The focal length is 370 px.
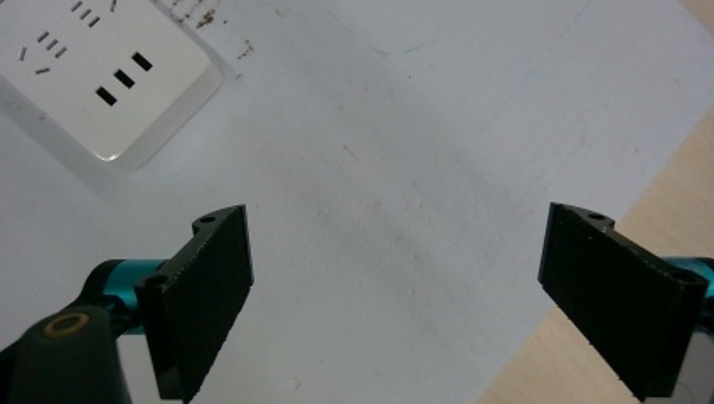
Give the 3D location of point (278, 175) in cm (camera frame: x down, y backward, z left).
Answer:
(-1.7, -24.2, 5.1)

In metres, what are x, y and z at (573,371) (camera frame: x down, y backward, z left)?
(0.121, -0.258, -0.154)

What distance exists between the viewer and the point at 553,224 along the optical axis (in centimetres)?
9.7

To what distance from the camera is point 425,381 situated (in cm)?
24.5

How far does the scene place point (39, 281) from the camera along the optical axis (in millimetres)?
224

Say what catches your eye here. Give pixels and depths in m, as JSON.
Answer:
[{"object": "power strip", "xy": [101, 68], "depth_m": 0.206}]

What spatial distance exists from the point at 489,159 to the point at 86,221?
0.880ft

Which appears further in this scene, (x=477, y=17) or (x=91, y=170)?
(x=477, y=17)

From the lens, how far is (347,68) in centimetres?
25.1

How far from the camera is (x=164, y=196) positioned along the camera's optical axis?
0.769 feet

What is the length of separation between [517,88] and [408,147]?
0.304ft

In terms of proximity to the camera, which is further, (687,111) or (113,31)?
(687,111)

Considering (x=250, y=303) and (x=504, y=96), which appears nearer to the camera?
(x=250, y=303)

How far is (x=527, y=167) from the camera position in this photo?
26.0cm

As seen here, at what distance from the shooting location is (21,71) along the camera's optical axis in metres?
0.202

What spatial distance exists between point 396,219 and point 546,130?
12.8cm

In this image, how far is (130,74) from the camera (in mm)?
208
